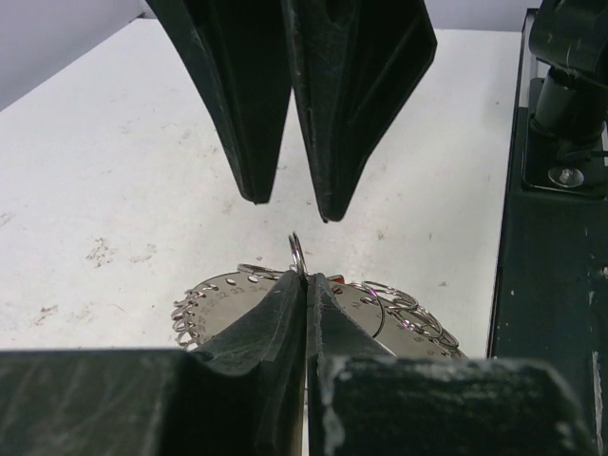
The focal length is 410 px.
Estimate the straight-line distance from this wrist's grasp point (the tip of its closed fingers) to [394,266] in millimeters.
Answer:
204

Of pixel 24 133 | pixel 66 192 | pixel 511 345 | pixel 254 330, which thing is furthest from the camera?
pixel 24 133

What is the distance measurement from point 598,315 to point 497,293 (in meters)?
0.07

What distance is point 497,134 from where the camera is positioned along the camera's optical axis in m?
0.44

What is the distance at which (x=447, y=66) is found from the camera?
0.54 m

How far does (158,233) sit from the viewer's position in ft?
1.33

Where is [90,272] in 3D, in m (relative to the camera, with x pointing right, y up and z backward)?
(-0.195, -0.041, -0.382)

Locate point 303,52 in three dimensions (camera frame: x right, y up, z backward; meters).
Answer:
(0.000, 0.053, -0.124)

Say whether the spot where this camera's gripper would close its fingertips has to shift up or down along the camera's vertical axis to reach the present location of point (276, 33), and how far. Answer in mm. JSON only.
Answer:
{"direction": "up", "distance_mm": 88}

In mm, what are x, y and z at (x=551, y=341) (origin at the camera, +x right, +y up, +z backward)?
(172, -79, -276)

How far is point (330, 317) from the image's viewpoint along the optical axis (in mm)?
98

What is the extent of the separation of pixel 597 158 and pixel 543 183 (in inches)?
2.58

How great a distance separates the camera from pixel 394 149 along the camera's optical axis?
44.1 cm

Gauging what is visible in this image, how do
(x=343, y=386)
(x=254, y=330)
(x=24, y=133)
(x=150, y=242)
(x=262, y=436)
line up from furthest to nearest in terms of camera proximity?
(x=24, y=133) > (x=150, y=242) > (x=254, y=330) > (x=262, y=436) > (x=343, y=386)

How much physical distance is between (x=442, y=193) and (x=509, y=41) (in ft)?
1.10

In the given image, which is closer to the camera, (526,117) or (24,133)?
(526,117)

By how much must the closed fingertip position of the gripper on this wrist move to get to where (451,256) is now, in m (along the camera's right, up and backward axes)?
(0.122, -0.005, -0.188)

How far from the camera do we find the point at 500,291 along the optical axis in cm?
30.9

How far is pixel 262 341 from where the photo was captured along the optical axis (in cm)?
8.3

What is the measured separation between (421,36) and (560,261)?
255mm

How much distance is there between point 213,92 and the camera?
0.484 ft

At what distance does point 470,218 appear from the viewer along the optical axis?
0.36 metres

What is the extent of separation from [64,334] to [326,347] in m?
0.33

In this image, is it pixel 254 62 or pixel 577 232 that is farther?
pixel 577 232

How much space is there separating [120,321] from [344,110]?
11.34 inches

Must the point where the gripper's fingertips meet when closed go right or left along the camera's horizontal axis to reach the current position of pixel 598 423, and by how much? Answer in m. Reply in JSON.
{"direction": "right", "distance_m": 0.177}

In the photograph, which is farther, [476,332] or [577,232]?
[577,232]
